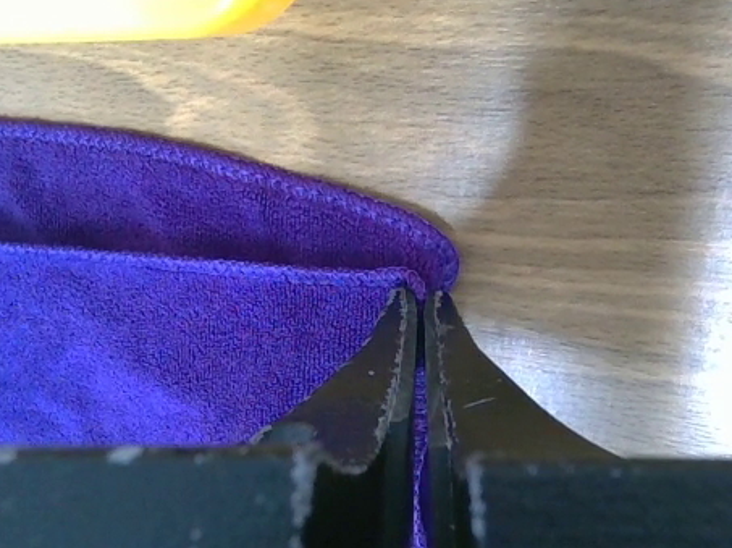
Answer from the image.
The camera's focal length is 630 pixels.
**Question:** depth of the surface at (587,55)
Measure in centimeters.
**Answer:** 12.6 centimeters.

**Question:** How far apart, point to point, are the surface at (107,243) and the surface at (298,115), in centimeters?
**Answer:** 7.8 centimeters.

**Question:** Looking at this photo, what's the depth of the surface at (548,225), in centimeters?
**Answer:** 13.9 centimeters.

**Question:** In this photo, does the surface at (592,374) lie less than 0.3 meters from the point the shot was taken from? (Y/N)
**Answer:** Y.

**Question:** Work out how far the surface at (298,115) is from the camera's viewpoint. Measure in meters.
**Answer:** 0.157 meters.

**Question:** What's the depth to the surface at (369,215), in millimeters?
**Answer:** 152 millimeters.

